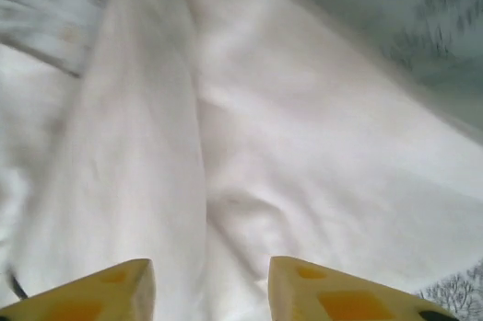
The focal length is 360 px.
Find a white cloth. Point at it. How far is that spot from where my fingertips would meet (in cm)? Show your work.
Where the fingertips would meet: at (211, 273), depth: about 9.3 cm
White cloth: at (238, 136), depth: about 20.5 cm
Ahead = object depth - fingertip depth = 20.5 - 9.3 = 11.2 cm
Right of the fingertips: about 1.6 cm
Down from the fingertips: about -3.6 cm
Distance = sqrt(ahead^2 + right^2 + down^2) = sqrt(11.2^2 + 1.6^2 + (-3.6)^2) = 11.9 cm
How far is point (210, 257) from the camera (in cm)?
21.9
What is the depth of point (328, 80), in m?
0.173
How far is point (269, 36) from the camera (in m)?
0.173
